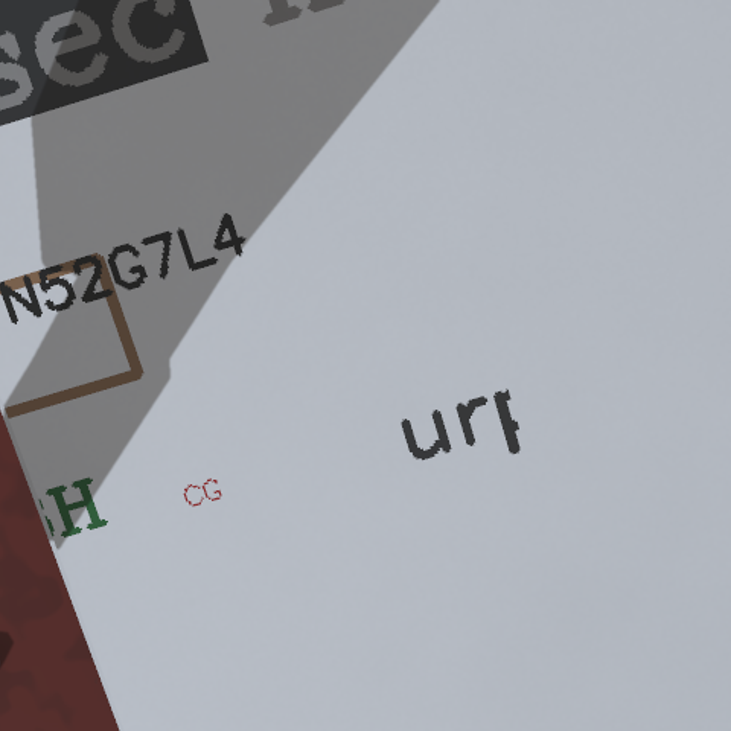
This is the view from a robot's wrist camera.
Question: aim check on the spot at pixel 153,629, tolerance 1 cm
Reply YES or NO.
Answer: NO

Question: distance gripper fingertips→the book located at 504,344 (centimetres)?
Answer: The gap is 5.0 cm.

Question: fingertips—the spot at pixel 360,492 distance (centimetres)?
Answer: Estimated at 2.9 cm.

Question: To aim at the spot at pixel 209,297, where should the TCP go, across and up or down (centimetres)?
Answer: Adjust 1.4 cm left and 4.5 cm up.

